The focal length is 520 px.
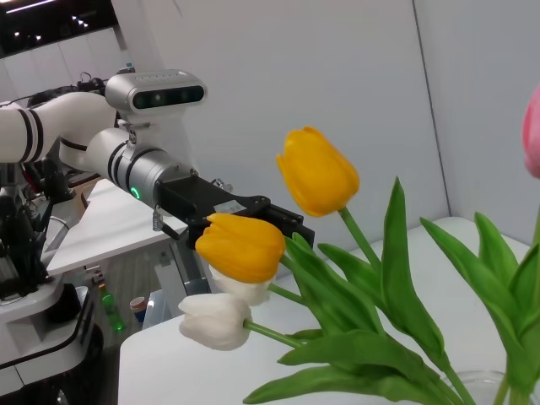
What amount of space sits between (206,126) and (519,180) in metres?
0.457

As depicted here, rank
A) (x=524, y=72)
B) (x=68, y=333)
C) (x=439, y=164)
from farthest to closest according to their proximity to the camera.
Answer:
(x=68, y=333) → (x=439, y=164) → (x=524, y=72)

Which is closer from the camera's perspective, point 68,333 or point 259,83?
point 259,83

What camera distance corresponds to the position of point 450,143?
2.817ft

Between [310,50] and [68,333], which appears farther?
[68,333]

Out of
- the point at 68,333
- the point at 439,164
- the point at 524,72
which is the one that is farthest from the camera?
the point at 68,333

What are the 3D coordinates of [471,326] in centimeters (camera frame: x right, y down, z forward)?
(24.7, 14.8, 60.8)

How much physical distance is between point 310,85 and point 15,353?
0.834 meters

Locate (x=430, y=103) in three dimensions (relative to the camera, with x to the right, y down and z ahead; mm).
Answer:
(282, -153, 854)

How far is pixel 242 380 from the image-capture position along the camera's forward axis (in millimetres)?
616

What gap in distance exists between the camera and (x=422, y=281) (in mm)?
715

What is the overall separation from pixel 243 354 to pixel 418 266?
0.278m

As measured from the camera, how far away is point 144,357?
2.328 ft

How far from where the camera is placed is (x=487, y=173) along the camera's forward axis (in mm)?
817

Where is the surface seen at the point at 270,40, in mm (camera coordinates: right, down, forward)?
(20, -224, 748)

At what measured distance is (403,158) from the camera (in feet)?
2.765

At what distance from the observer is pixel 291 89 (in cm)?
77.3

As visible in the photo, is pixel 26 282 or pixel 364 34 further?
pixel 26 282

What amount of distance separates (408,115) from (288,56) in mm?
213

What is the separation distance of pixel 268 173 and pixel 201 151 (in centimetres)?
11.0

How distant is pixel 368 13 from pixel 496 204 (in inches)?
13.89

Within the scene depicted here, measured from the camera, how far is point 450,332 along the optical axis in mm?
609

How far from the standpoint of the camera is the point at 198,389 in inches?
24.54
